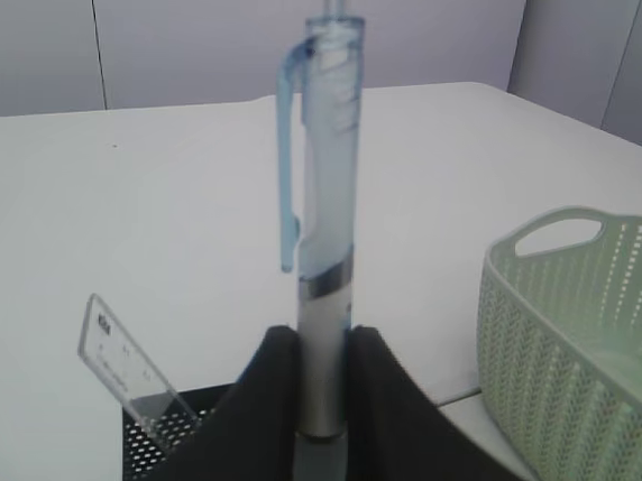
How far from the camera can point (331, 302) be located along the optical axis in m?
0.11

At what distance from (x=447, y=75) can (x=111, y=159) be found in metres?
0.71

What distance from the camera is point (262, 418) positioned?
8.3 cm

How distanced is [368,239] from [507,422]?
0.22 meters

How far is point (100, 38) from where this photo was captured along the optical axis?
779 mm

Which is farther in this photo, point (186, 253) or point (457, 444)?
point (186, 253)

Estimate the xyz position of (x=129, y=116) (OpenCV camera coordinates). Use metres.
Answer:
(-0.247, -0.161, 0.706)

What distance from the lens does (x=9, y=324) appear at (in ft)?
1.16

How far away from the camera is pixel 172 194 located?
52.3 centimetres

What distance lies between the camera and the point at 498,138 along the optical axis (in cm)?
72.8

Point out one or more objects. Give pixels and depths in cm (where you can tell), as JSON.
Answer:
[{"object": "clear ruler", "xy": [127, 359]}, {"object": "translucent blue pen", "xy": [323, 196], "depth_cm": 9.9}]

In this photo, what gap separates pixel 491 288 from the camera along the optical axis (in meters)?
0.28

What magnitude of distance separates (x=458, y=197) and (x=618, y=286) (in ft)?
0.73

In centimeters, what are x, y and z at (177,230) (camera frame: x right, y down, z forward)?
(-12.2, -0.9, 46.7)

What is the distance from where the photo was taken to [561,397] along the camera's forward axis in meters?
0.24

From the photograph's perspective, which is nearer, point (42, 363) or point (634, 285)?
point (42, 363)

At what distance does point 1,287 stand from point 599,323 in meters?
0.40

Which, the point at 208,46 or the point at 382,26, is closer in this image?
the point at 208,46
